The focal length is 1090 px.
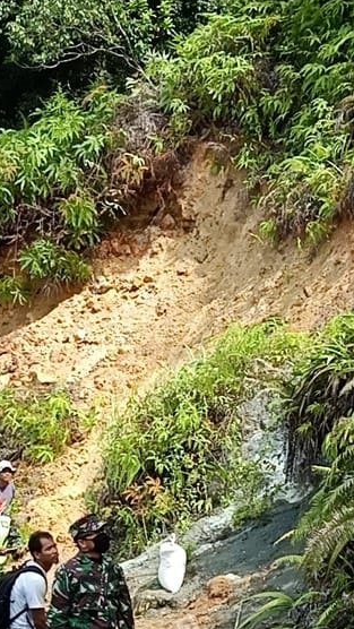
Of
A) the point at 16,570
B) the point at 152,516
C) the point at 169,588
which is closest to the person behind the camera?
the point at 16,570

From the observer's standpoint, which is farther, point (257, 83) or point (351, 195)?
point (257, 83)

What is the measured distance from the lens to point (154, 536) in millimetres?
9525

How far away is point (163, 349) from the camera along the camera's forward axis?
42.2 feet

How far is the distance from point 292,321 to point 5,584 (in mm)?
5368

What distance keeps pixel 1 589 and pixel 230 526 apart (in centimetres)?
273

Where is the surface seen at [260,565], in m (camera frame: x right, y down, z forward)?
(0.61, 1.84, 7.85)

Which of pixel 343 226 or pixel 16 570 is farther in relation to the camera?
pixel 343 226

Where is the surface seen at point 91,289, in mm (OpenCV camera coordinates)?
(-1084, -307, 14027)

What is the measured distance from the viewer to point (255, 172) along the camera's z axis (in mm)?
13267

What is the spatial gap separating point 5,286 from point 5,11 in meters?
4.17

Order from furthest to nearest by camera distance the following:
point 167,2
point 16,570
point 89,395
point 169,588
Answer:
point 167,2, point 89,395, point 169,588, point 16,570

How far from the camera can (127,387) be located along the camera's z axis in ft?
41.5

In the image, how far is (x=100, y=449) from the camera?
11794mm

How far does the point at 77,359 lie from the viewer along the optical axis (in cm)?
1321

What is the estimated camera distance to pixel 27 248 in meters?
14.3

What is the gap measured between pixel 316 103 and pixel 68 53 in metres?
5.00

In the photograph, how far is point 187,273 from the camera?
13585mm

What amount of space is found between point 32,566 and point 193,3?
12.3 metres

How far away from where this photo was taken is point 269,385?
10018mm

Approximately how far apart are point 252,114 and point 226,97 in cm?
58

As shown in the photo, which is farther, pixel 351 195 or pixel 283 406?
pixel 351 195

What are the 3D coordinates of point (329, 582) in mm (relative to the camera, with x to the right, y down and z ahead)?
(944, 1651, 6592)
